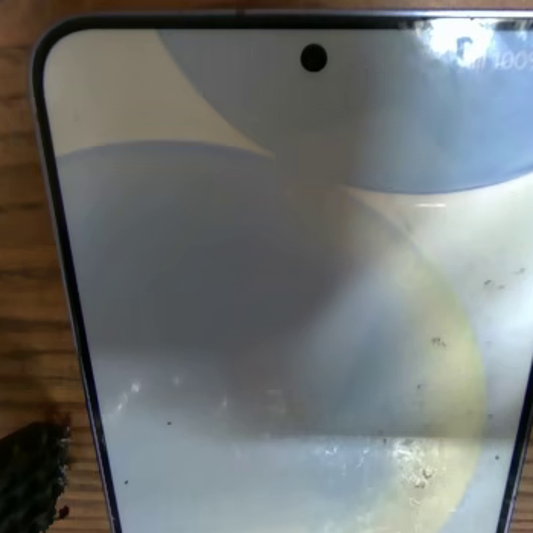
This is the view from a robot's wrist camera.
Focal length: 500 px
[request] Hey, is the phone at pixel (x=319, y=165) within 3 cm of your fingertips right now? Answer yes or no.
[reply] No.
